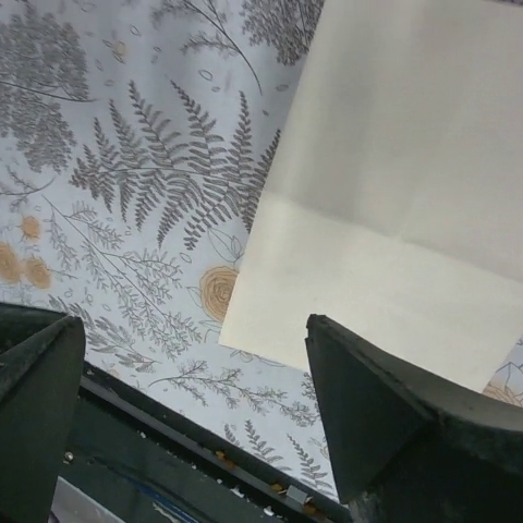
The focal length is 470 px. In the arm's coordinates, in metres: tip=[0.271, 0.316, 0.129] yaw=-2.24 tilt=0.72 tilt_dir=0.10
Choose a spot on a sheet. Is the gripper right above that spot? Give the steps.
Sheet: at (470, 131)
Spot straight below the gripper: (319, 225)
Error right in the image ≈ 0.061 m
Error up in the image ≈ 0.051 m
Image right, in the arm's axes = (cos(yaw), sin(yaw)) = (cos(-2.24), sin(-2.24)) = (-0.620, -0.784)
Image up, in the arm's axes = (-sin(yaw), cos(yaw)) = (0.784, -0.620)
Move = error right · image right + error up · image up = 0.061 · (-0.620, -0.784) + 0.051 · (0.784, -0.620) = (0.002, -0.079) m
Goal = tip + move = (0.271, 0.316) + (0.002, -0.079) = (0.273, 0.237) m
Length of the move = √(0.002² + (-0.079)²) = 0.079 m
Lined up (within 0.02 m)? 0.079 ≥ 0.02, so no
